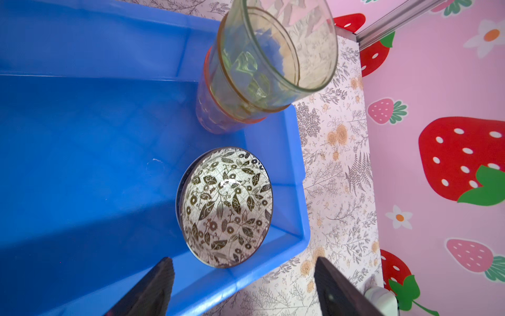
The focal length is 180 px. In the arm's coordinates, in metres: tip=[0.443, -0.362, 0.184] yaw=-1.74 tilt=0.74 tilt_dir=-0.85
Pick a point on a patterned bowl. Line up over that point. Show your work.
Patterned bowl: pixel (228, 182)
Where the gripper would land: (191, 224)
Gap right in the picture ≈ 0.053 m
Gap up in the picture ≈ 0.041 m
Picture right, in the arm's axes = (cos(yaw), sin(yaw)) = (cos(-1.74), sin(-1.74)) = (-0.168, -0.986)
Picture up, in the arm's axes = (-sin(yaw), cos(yaw)) = (0.986, -0.168)
Move = gap right × picture right + gap up × picture up = 0.053 × (-0.168, -0.986) + 0.041 × (0.986, -0.168) = (0.032, -0.059) m
New position = tip + move = (0.443, -0.362) + (0.032, -0.059) = (0.475, -0.421) m
Distance to move = √(0.032² + (-0.059)²) = 0.067 m
Lined up to begin with (within 0.02 m)? 0.067 ≥ 0.02, so no
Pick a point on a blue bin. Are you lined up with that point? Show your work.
Blue bin: pixel (82, 232)
Where the gripper would land: (191, 224)
Gap right in the picture ≈ -0.101 m
Gap up in the picture ≈ -0.006 m
Picture right, in the arm's axes = (cos(yaw), sin(yaw)) = (cos(-1.74), sin(-1.74)) = (-0.168, -0.986)
Picture up, in the arm's axes = (-sin(yaw), cos(yaw)) = (0.986, -0.168)
Move = gap right × picture right + gap up × picture up = -0.101 × (-0.168, -0.986) + (-0.006) × (0.986, -0.168) = (0.011, 0.101) m
New position = tip + move = (0.443, -0.362) + (0.011, 0.101) = (0.454, -0.261) m
Distance to move = √(0.011² + 0.101²) = 0.102 m
Lined up (within 0.02 m)? 0.102 ≥ 0.02, so no
